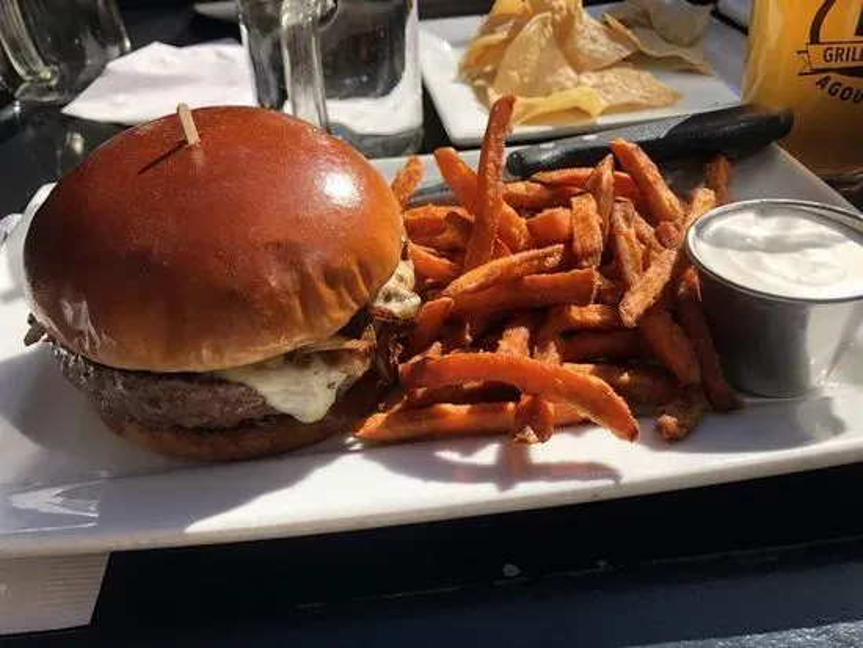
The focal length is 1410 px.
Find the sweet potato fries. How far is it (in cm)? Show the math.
Location: (553, 302)
Edges: (408, 339), (694, 270)
Span in the image = sqrt((694 - 408)**2 + (339 - 270)**2) = 294 px
Real span ~ 9.3 cm
Distance = focal length * real span / span in the image = 1410 * 9.3 / 294 = 44.6 cm
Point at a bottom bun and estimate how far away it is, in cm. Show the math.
Location: (256, 433)
Edges: (109, 427), (382, 399)
Span in the image = sqrt((382 - 109)**2 + (427 - 399)**2) = 274 px
Real span ~ 8.3 cm
Distance = focal length * real span / span in the image = 1410 * 8.3 / 274 = 42.7 cm
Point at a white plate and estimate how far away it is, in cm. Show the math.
Location: (476, 115)
Edges: (426, 83), (736, 77)
Span in the image = sqrt((736 - 426)**2 + (83 - 77)**2) = 310 px
Real span ~ 14.3 cm
Distance = focal length * real span / span in the image = 1410 * 14.3 / 310 = 65.0 cm
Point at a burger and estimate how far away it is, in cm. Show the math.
Location: (222, 283)
Edges: (24, 264), (416, 305)
Span in the image = sqrt((416 - 24)**2 + (305 - 264)**2) = 394 px
Real span ~ 11.7 cm
Distance = focal length * real span / span in the image = 1410 * 11.7 / 394 = 41.9 cm
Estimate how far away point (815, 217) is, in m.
0.45
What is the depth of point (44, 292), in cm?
42.1
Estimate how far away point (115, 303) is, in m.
0.41
